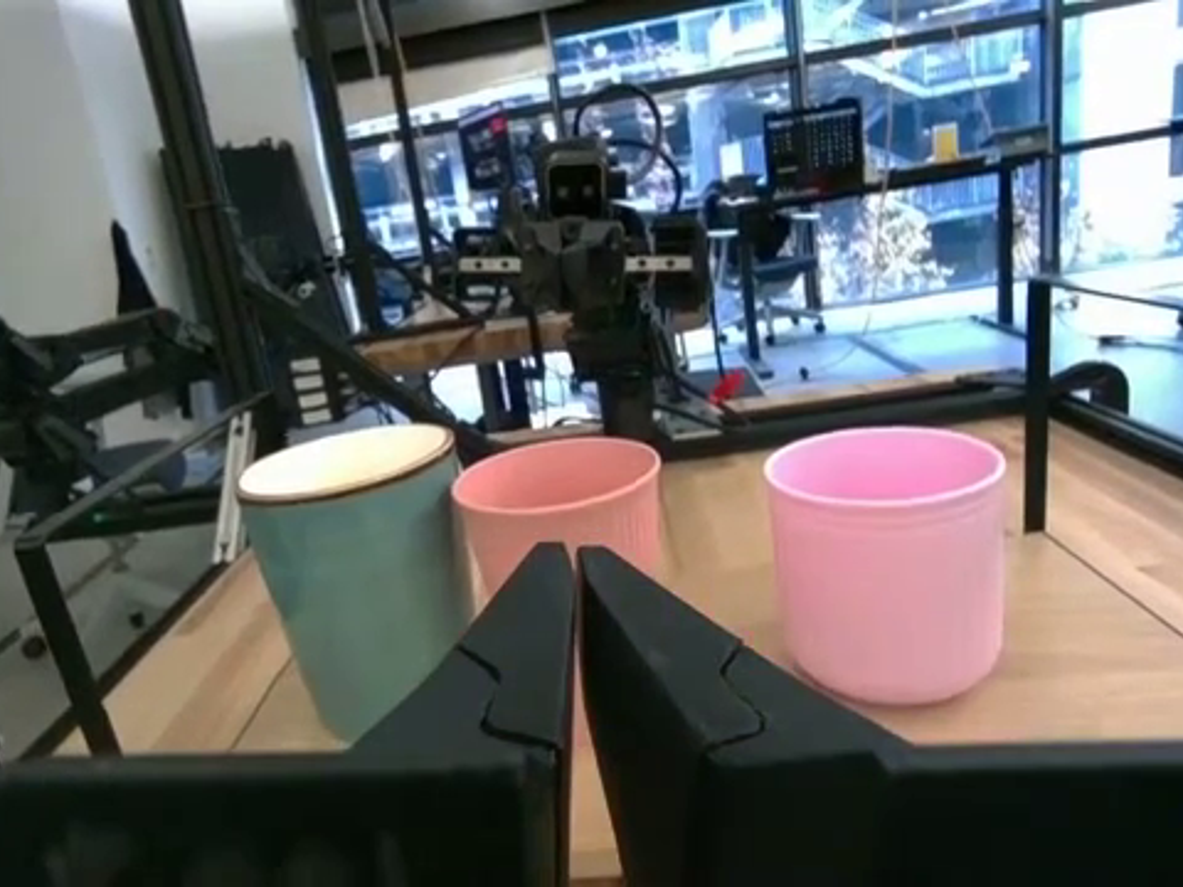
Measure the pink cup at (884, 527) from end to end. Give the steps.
Physical span: about 11.3 cm
Edges: (884, 429), (884, 700)
Span in pixels = 700 - 429 = 271 px
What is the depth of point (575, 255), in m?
0.547
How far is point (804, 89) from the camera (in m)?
4.078
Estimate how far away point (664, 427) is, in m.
0.779
